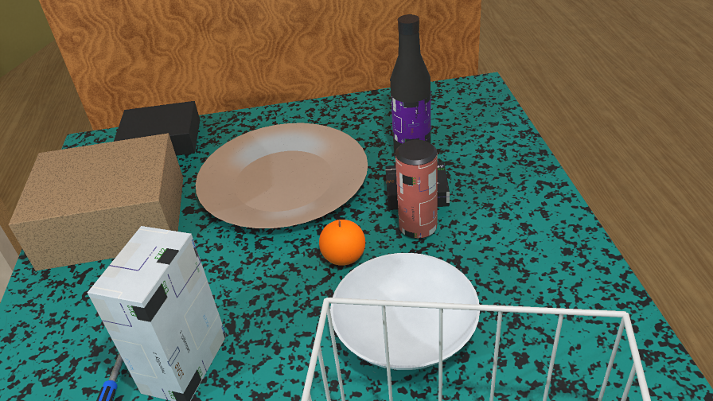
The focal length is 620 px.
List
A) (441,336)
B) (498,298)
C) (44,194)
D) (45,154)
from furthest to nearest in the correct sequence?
1. (45,154)
2. (44,194)
3. (498,298)
4. (441,336)

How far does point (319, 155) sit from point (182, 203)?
230mm

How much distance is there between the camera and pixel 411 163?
2.536 ft

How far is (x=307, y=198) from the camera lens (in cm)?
93.9

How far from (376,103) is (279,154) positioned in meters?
0.221

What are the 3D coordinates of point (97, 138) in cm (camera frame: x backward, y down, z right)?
(-112.7, -11.2, -46.9)

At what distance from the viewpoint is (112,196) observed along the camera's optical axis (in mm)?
842

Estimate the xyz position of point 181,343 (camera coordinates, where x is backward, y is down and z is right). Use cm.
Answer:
(-65.5, 15.0, -18.4)

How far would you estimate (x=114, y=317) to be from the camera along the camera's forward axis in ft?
1.997

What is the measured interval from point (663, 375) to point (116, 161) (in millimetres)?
759

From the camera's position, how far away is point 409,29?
0.857 metres

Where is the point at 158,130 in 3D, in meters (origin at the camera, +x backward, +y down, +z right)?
(-1.053, -0.119, -0.334)

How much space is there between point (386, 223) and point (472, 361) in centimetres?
25.5

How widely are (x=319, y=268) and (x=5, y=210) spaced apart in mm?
1870

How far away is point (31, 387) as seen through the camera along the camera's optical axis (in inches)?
28.34

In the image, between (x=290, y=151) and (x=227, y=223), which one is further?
(x=290, y=151)

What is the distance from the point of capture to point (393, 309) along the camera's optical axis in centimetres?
76.0

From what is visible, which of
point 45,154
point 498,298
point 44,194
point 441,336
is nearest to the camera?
point 441,336

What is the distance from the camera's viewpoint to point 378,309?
2.499 ft

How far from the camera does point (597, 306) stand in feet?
2.437

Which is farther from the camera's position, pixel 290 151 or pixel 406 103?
pixel 290 151

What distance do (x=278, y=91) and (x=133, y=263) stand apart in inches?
30.34

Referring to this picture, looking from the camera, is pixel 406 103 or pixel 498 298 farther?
pixel 406 103
